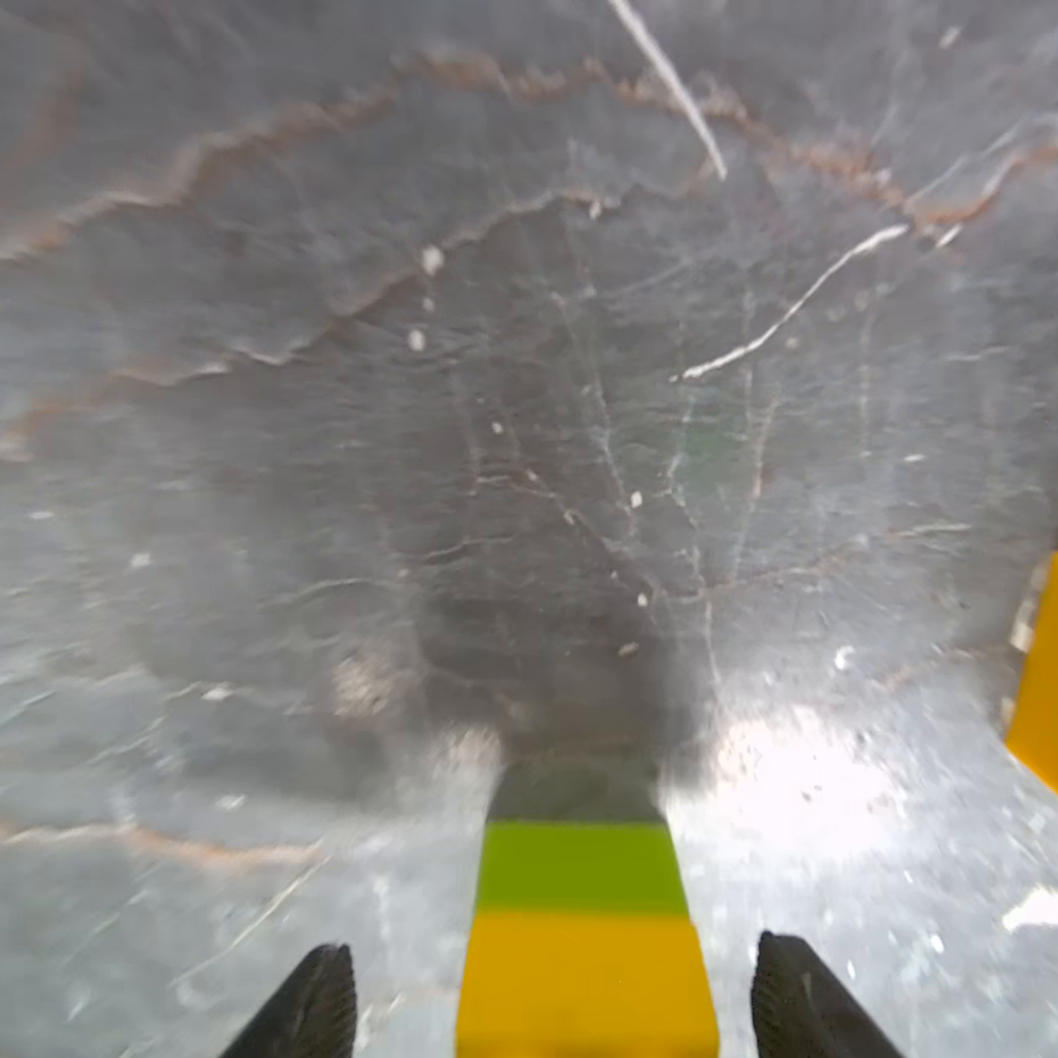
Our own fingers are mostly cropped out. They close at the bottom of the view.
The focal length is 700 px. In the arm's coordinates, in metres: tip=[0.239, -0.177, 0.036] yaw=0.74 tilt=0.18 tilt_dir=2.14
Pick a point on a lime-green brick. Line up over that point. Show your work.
Lime-green brick: at (551, 867)
Going straight down, the gripper lands at: (554, 990)
Offset right in the picture ≈ 0.000 m
Offset up in the picture ≈ 0.007 m
Picture right, in the arm's axes = (cos(yaw), sin(yaw)) = (cos(0.74), sin(0.74)) = (0.738, 0.674)
Picture up, in the arm's axes = (-sin(yaw), cos(yaw)) = (-0.674, 0.738)
Move = offset right × picture right + offset up × picture up = 0.000 × (0.738, 0.674) + 0.007 × (-0.674, 0.738) = (-0.005, 0.005) m
Target = tip + move = (0.239, -0.177) + (-0.005, 0.005) = (0.234, -0.172) m
Distance to move = √((-0.005)² + 0.005²) = 0.007 m
Lined up before moving (within 0.02 m)? 0.007 < 0.02, so yes
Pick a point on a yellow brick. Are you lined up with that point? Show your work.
Yellow brick: at (587, 1005)
Going straight down, the gripper lands at: (554, 990)
Offset right in the picture ≈ 0.003 m
Offset up in the picture ≈ 0.007 m (measured in the arm's xy plane; from this camera angle, the point appears below the landing spot)
Picture right, in the arm's axes = (cos(yaw), sin(yaw)) = (cos(0.74), sin(0.74)) = (0.738, 0.674)
Picture up, in the arm's axes = (-sin(yaw), cos(yaw)) = (-0.674, 0.738)
Move = offset right × picture right + offset up × picture up = 0.003 × (0.738, 0.674) + 0.007 × (-0.674, 0.738) = (-0.003, 0.007) m
Target = tip + move = (0.239, -0.177) + (-0.003, 0.007) = (0.236, -0.170) m
Distance to move = √((-0.003)² + 0.007²) = 0.008 m
Lined up (within 0.02 m)? 0.008 < 0.02, so yes
